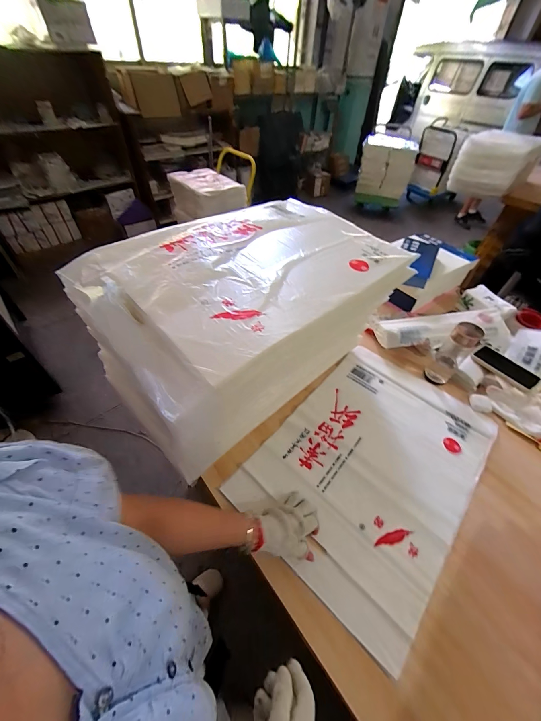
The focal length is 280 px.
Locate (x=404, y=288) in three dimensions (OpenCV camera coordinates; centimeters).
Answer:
(44.9, -23.9, 92.2)

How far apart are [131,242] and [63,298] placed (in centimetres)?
203.8

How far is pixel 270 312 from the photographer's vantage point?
0.436 metres

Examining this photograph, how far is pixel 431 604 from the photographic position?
0.478m

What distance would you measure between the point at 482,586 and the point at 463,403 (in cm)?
41.1

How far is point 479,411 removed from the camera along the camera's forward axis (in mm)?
731

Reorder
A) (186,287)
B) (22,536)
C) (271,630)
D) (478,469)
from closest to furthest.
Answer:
(22,536)
(186,287)
(478,469)
(271,630)

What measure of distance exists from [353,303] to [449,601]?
0.543 meters

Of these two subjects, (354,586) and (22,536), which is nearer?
(22,536)

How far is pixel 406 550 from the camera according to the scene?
20.59 inches

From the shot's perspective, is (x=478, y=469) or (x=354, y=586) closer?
(x=354, y=586)

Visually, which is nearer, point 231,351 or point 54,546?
point 54,546

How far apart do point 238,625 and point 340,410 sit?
860 millimetres

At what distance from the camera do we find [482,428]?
0.696 metres

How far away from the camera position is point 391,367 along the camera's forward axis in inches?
32.41

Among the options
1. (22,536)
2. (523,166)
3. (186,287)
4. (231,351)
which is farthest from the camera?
(523,166)

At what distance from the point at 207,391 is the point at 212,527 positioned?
0.811 ft

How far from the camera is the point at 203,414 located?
38.3 centimetres

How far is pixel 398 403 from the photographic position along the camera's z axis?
74.8 cm

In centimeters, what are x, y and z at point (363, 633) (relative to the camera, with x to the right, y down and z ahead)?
(14.9, 43.9, 44.5)

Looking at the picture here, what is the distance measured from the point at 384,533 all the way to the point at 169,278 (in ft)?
2.024

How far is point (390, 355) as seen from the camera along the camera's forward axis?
85.5 cm

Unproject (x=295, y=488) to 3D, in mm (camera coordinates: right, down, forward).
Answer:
(53, 271, 588)
